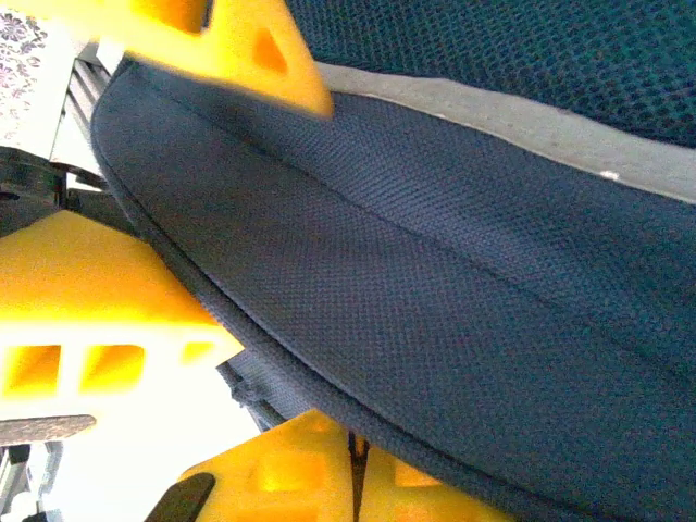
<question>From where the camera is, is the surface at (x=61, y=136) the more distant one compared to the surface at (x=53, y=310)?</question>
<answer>yep</answer>
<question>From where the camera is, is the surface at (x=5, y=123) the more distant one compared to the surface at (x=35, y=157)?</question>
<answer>yep</answer>
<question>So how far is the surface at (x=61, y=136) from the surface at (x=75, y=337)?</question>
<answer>64cm</answer>
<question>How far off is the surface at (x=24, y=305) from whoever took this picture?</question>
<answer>7cm</answer>
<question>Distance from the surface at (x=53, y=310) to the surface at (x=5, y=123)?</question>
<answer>65cm</answer>
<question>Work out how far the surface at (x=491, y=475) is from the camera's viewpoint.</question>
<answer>6cm</answer>
